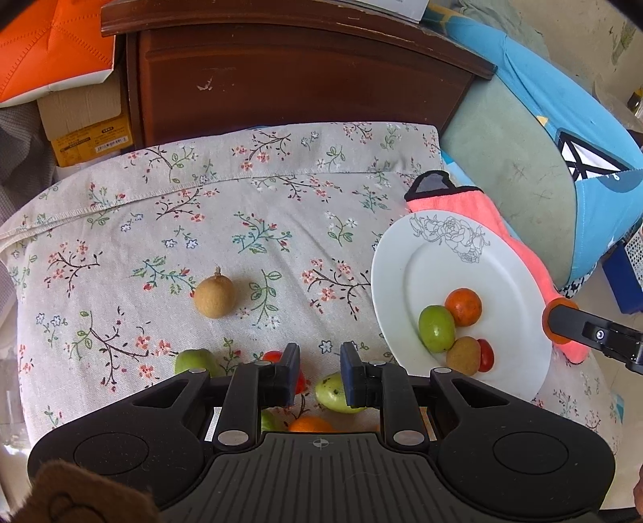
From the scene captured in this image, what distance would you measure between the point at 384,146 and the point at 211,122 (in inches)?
8.12

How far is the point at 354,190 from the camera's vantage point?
304 millimetres

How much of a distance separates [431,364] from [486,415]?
145 millimetres

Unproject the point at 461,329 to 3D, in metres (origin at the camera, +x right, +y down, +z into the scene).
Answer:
(0.116, 0.043, 0.230)

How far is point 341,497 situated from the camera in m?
0.043

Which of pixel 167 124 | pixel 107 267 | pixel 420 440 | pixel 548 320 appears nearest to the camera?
pixel 420 440

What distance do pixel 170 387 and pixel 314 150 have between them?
27.5 cm

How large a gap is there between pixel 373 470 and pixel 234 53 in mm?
300

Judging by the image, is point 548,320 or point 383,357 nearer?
point 548,320

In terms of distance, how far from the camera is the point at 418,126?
371mm

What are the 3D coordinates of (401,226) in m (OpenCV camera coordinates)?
(0.071, -0.046, 0.260)

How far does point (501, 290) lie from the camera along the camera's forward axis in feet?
0.864

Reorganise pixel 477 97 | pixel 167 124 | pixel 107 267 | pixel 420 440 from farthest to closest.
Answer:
pixel 477 97 > pixel 167 124 > pixel 107 267 > pixel 420 440

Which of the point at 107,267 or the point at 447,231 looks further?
the point at 447,231

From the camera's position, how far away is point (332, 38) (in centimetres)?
22.4

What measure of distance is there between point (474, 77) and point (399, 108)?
16.5 centimetres

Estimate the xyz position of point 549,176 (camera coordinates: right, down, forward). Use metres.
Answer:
(0.309, -0.138, 0.305)

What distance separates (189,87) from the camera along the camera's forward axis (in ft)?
0.707

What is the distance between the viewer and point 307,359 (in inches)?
7.60

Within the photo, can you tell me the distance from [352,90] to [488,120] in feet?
0.760

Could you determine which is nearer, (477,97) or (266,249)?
(266,249)

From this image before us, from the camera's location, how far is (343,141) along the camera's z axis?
1.004 ft

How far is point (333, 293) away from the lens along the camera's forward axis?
8.80 inches
